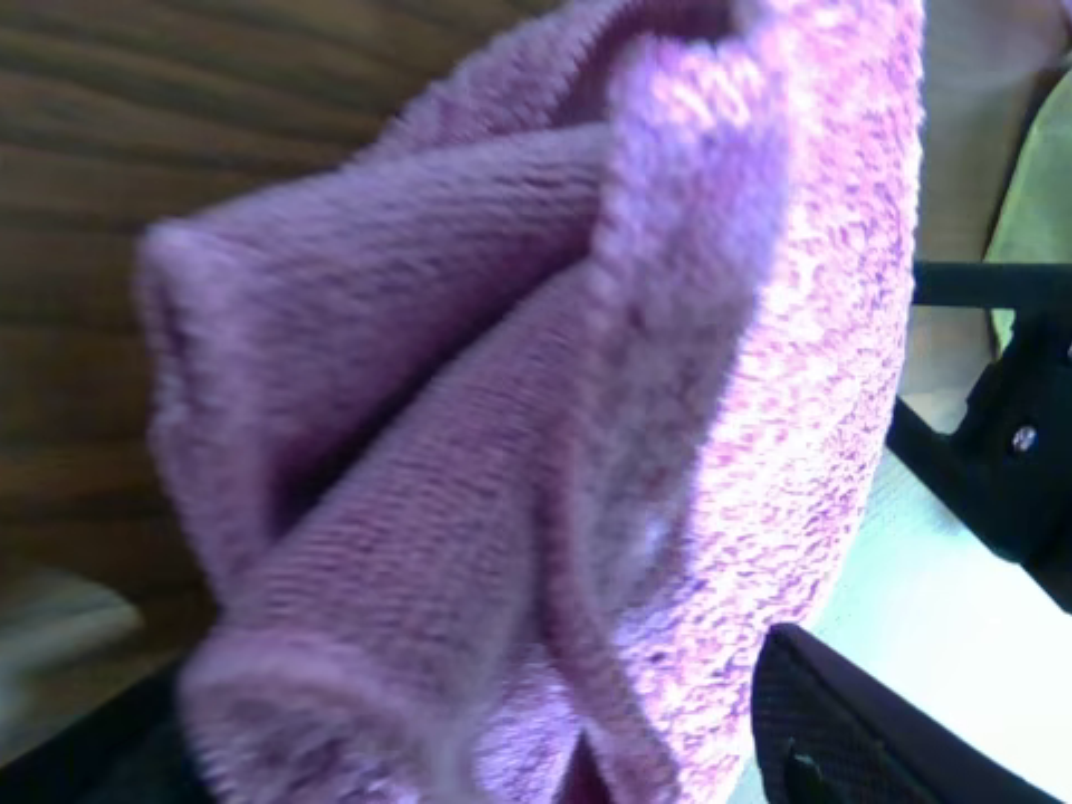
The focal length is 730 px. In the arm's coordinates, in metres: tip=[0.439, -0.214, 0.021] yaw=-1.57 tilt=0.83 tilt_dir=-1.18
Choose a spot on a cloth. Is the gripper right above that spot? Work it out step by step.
Cloth: at (530, 338)
Spot straight below the gripper: (501, 660)
Error right in the picture ≈ 0.004 m
Error up in the picture ≈ 0.042 m
Picture right, in the arm's axes = (cos(yaw), sin(yaw)) = (cos(-1.57), sin(-1.57)) = (0.001, -1.000)
Picture up, in the arm's axes = (-sin(yaw), cos(yaw)) = (1.000, 0.001)
Move = error right × picture right + error up × picture up = 0.004 × (0.001, -1.000) + 0.042 × (1.000, 0.001) = (0.042, -0.004) m
Target = tip + move = (0.439, -0.214) + (0.042, -0.004) = (0.481, -0.218) m
Distance to move = √(0.042² + (-0.004)²) = 0.042 m
Lined up (within 0.02 m)? 0.042 ≥ 0.02, so no
